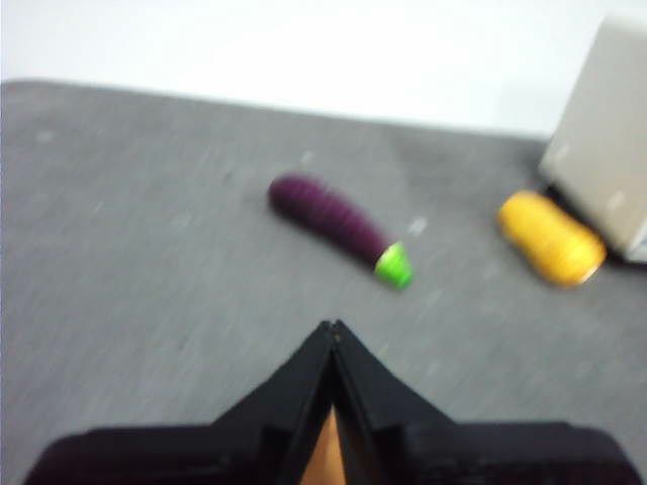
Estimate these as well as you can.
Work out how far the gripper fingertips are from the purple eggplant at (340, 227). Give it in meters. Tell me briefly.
Estimated at 0.281 m.

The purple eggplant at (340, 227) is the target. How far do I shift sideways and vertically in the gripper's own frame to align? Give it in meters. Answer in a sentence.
Move the gripper 0.007 m right and 0.057 m down.

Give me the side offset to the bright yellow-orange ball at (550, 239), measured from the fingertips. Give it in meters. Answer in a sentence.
It comes to 0.200 m right.

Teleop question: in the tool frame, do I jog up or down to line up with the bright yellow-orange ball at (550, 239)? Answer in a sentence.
Move the gripper down.

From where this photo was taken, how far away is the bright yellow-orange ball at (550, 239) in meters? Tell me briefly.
Maybe 0.422 m.

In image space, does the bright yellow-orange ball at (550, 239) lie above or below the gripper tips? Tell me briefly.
In the photo, the bright yellow-orange ball at (550, 239) is above the gripper tips.

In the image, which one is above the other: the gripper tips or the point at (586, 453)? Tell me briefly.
In the image, the gripper tips are above the point at (586, 453).

